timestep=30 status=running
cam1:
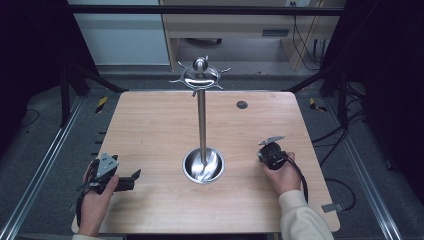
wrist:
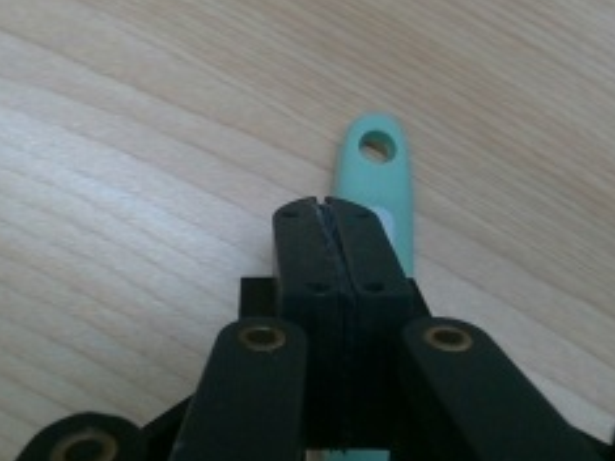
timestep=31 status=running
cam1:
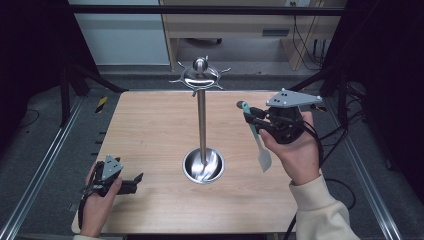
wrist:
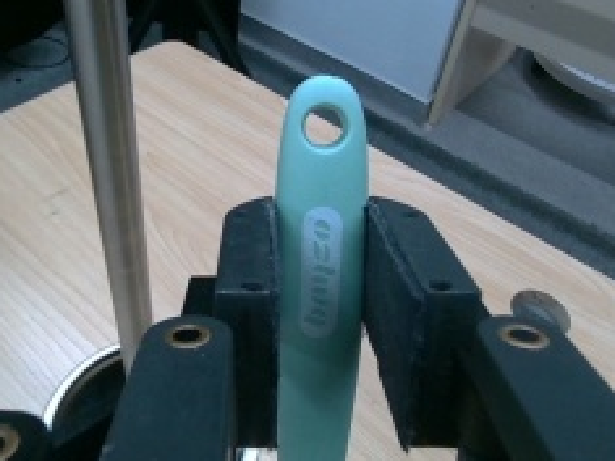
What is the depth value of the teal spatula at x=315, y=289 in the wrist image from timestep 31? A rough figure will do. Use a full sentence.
In camera coordinates, the teal spatula at x=315, y=289 in the wrist image from timestep 31 has a depth of 106 millimeters.
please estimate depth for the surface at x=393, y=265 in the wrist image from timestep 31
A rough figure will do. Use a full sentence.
Looking through the camera, the surface at x=393, y=265 in the wrist image from timestep 31 is about 86 millimeters away.
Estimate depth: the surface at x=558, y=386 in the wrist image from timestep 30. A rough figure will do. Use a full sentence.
The camera sees the surface at x=558, y=386 in the wrist image from timestep 30 at a depth of 122 millimeters.
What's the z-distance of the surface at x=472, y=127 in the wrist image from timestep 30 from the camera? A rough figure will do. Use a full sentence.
In camera coordinates, the surface at x=472, y=127 in the wrist image from timestep 30 has a depth of 134 millimeters.
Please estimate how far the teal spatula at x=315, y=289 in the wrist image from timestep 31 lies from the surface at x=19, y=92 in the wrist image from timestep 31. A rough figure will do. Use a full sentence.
A string stretched from the teal spatula at x=315, y=289 in the wrist image from timestep 31 to the surface at x=19, y=92 in the wrist image from timestep 31 would measure 1776 millimeters.
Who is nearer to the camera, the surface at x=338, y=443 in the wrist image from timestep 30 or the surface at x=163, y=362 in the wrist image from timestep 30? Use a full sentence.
Between the surface at x=338, y=443 in the wrist image from timestep 30 and the surface at x=163, y=362 in the wrist image from timestep 30, the lens is nearest to the surface at x=338, y=443 in the wrist image from timestep 30.
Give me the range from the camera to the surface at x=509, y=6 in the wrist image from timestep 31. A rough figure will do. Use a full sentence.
In camera coordinates, the surface at x=509, y=6 in the wrist image from timestep 31 has a depth of 1401 millimeters.
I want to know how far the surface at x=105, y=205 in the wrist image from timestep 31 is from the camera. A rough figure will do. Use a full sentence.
Seen from the camera, the surface at x=105, y=205 in the wrist image from timestep 31 lies at a depth of 219 millimeters.
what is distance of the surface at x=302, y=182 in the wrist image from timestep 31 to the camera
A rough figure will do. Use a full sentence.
The range from the camera to the surface at x=302, y=182 in the wrist image from timestep 31 is 99 millimeters.
